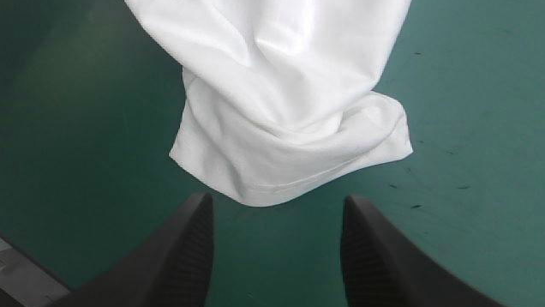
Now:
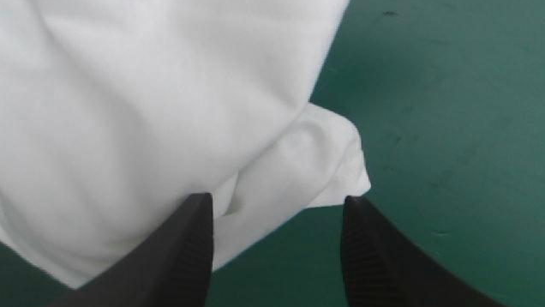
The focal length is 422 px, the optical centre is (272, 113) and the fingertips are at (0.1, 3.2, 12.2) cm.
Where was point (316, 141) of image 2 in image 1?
[382, 111]
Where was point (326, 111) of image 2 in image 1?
[386, 96]
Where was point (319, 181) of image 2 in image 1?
[384, 131]
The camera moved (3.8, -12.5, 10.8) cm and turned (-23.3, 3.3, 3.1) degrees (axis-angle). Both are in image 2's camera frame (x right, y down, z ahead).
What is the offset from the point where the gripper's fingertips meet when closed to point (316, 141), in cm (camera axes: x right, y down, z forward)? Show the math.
In image 1: (382, 111)
Lens distortion: small
With the camera's turn undone = (382, 111) rotated by (23.3, -3.3, -3.1) degrees = (360, -76)
Parallax in y = -76 - 141 = -217 px
Pixels from centre = -76 - 113 = -189 px
Depth = (focal length × move down - pixels from centre × move ahead) / parallax = (422 × (-12.5) - (-189) × 10.8) / (-217) = (-5275 - (-2041.2)) / (-217) = -3233.8 / (-217) = 14.9 cm
Right of the camera = (x - centre x) × depth / focal length = (316 - 272) × 14.9 / 422 = 1.6 cm
Down from the camera = (y - centre y) × depth / focal length = (141 - 113) × 14.9 / 422 = 1.0 cm
Offset = (right, down, depth) - fingertips = (1.6, 1.0, 14.9) - (0.1, 3.2, 12.2) = (1.5, -2.2, 2.7) cm
Between the fingers? no
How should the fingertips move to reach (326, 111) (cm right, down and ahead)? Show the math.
In image 1: (386, 96)
Lens distortion: small
With the camera's turn undone = (386, 96) rotated by (23.3, -3.3, -3.1) degrees = (365, -94)
Parallax in y = -94 - 111 = -205 px
Pixels from centre = -94 - 113 = -207 px
Depth = (focal length × move down - pixels from centre × move ahead) / parallax = (422 × (-12.5) - (-207) × 10.8) / (-205) = (-5275 - (-2235.6)) / (-205) = -3039.4 / (-205) = 14.8 cm
Right of the camera = (x - centre x) × depth / focal length = (326 - 272) × 14.8 / 422 = 1.9 cm
Down from the camera = (y - centre y) × depth / focal length = (111 - 113) × 14.8 / 422 = -0.1 cm
Offset = (right, down, depth) - fingertips = (1.9, -0.1, 14.8) - (0.1, 3.2, 12.2) = (1.8, -3.3, 2.6) cm
Between the fingers? no
